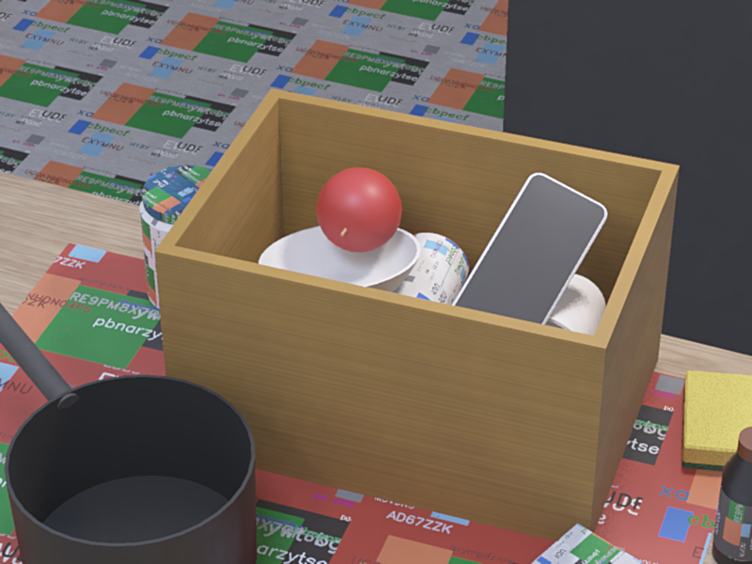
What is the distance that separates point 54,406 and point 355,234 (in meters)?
0.301

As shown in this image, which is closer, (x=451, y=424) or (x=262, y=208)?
(x=451, y=424)

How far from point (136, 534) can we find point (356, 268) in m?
0.312

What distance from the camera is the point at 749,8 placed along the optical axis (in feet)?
9.089

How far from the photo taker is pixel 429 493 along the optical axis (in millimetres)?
1708

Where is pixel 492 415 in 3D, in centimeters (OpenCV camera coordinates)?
(9.4, 10.8, 162.9)

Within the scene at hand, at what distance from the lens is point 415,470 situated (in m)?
1.697

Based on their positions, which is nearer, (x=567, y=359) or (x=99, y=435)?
(x=567, y=359)

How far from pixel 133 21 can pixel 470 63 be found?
2.352 feet

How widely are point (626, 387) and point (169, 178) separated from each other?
0.486m

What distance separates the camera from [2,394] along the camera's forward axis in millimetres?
1841

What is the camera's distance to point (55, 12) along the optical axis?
13.824 feet

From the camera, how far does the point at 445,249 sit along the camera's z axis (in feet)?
5.924

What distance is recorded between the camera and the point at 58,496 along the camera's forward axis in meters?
1.715

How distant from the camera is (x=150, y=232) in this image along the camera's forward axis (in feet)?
6.146

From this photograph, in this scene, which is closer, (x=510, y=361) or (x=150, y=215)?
(x=510, y=361)

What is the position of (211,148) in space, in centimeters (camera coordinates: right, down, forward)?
(-31.3, -25.3, 381.4)
